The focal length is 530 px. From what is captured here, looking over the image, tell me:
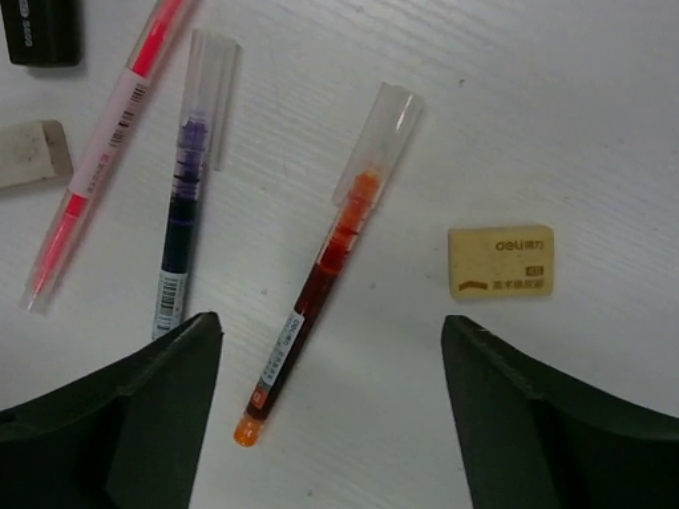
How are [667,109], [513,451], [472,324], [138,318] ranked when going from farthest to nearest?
[138,318]
[667,109]
[472,324]
[513,451]

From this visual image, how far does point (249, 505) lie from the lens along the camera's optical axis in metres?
0.21

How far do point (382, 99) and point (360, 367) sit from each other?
0.312 ft

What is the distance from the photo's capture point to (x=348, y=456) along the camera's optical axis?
0.659ft

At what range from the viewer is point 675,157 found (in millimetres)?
167

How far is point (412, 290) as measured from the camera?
0.607 ft

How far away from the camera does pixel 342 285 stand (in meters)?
0.19

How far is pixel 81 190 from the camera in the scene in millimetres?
185

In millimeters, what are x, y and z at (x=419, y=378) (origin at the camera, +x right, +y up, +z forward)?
(29, -45, 191)

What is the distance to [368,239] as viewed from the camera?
0.601ft

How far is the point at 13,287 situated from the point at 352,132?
146mm

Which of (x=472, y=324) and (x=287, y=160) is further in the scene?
(x=287, y=160)

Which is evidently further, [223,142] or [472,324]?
[223,142]

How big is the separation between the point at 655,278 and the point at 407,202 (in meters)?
0.09

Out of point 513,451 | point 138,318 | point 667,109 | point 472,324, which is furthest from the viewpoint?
point 138,318

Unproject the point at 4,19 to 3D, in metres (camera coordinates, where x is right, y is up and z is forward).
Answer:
(-0.113, 0.079, 0.172)

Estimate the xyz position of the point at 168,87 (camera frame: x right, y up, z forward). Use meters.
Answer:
(-0.060, 0.058, 0.180)

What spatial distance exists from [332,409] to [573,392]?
122 mm

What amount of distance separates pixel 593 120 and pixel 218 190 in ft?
0.42

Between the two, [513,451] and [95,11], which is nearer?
[513,451]

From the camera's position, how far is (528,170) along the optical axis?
173mm

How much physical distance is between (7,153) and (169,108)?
0.195 ft

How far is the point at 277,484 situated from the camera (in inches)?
8.14
